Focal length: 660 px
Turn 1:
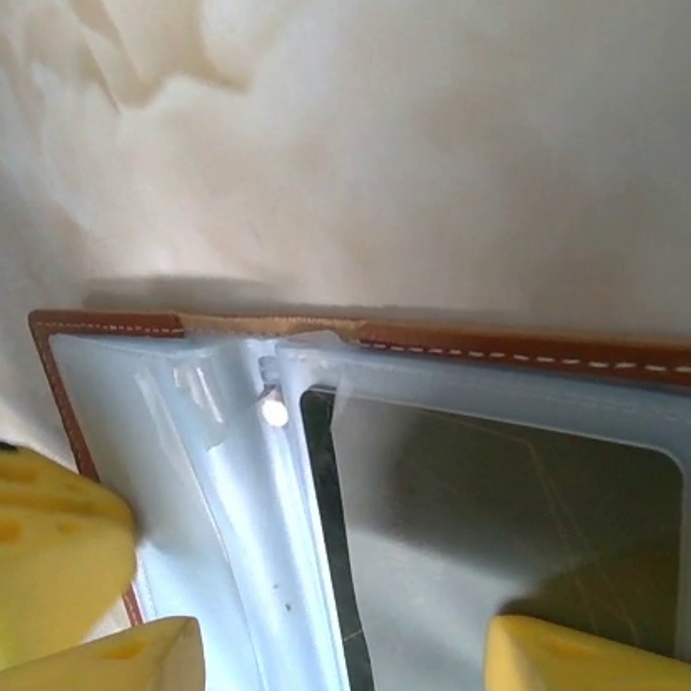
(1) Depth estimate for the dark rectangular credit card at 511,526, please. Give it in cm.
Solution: About 8.5 centimetres.
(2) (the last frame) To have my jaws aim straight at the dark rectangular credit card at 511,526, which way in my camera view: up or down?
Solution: Up.
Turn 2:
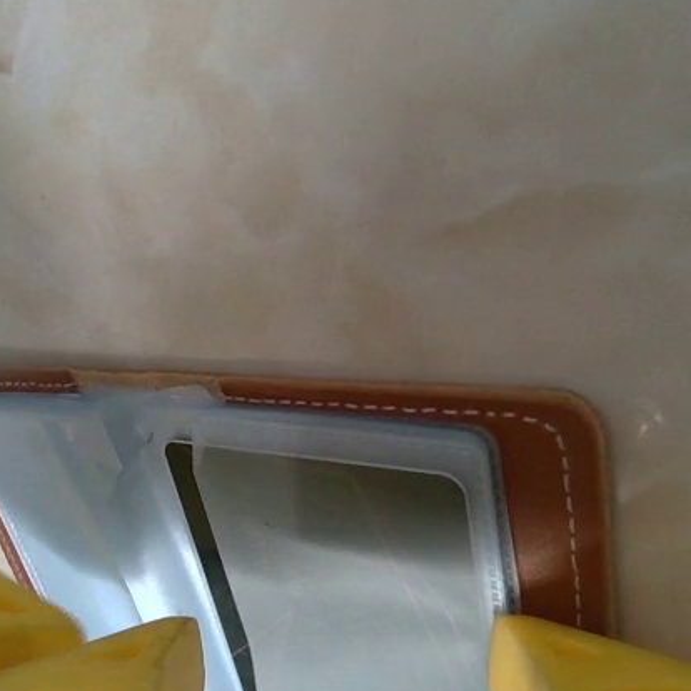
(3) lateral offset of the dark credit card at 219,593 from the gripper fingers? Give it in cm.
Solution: Left 2.5 centimetres.
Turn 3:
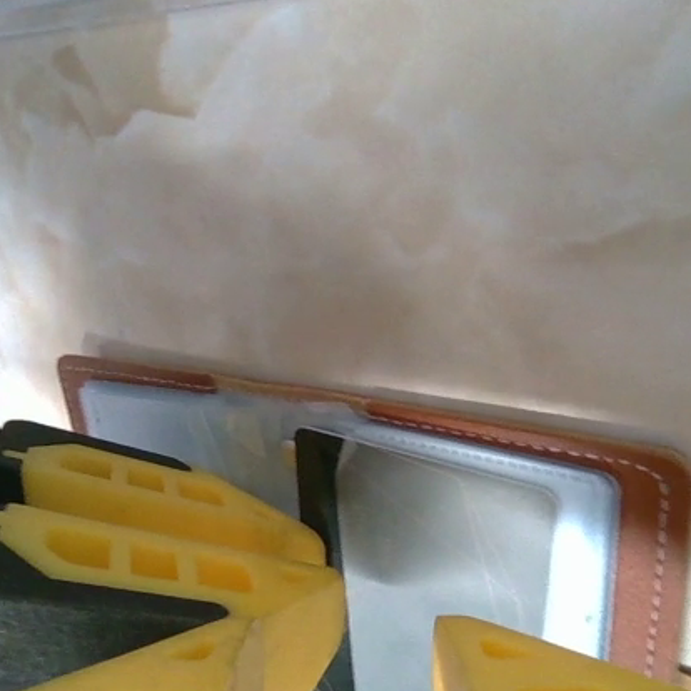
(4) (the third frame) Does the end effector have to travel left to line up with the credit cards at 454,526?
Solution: No.
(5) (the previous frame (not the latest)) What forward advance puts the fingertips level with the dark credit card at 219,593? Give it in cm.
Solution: About 3.3 centimetres.
